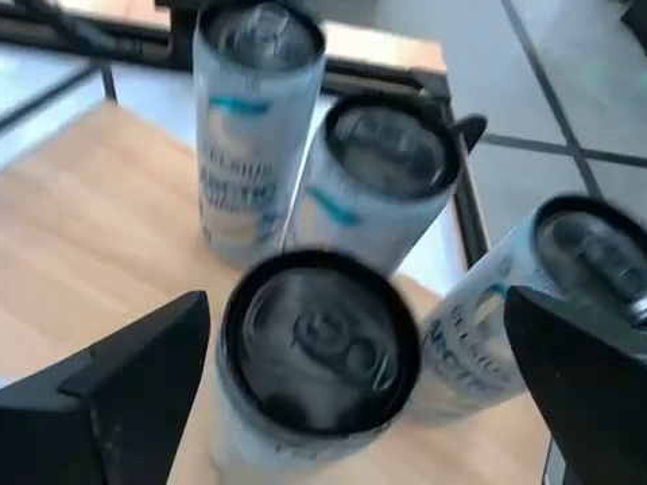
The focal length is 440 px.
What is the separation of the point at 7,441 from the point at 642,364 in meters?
0.086

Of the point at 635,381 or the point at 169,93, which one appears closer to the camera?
the point at 635,381

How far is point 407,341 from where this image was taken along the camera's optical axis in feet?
0.390

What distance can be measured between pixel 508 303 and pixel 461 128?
1.813 ft

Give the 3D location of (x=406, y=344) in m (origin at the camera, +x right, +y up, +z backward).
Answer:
(0.022, -0.027, -0.118)

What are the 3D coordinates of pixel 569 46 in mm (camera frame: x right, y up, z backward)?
(1454, 1161, -2594)

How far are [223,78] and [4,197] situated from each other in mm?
208

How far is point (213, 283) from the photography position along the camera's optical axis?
0.924 ft

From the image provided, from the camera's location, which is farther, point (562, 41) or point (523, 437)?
point (562, 41)

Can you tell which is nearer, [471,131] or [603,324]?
[603,324]

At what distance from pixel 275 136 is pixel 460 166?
0.081 metres

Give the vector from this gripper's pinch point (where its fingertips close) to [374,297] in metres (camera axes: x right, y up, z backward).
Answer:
(0.005, 0.004, -0.007)

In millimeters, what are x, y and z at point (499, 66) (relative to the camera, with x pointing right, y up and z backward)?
(926, 928, -2314)

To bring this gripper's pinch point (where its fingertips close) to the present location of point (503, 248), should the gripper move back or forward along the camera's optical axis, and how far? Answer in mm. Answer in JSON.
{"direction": "forward", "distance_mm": 54}

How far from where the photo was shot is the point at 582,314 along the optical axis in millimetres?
88

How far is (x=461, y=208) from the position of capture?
0.557 metres

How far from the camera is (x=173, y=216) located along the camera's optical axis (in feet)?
0.994

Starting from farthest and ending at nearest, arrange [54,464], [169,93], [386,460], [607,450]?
[169,93], [386,460], [607,450], [54,464]

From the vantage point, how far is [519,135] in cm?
202.7

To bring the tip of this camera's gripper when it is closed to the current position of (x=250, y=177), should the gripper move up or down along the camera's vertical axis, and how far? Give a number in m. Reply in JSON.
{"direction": "up", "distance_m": 0.051}

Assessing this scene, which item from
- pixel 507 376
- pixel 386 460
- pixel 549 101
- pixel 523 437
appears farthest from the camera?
pixel 549 101

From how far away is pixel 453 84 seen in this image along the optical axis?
7.074ft

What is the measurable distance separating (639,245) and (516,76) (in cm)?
248.0

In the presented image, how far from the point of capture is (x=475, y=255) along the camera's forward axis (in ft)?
1.701

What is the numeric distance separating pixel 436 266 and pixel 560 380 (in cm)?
42.6

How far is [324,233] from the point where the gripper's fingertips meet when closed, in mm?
66

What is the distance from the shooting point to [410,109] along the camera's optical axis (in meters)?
0.170
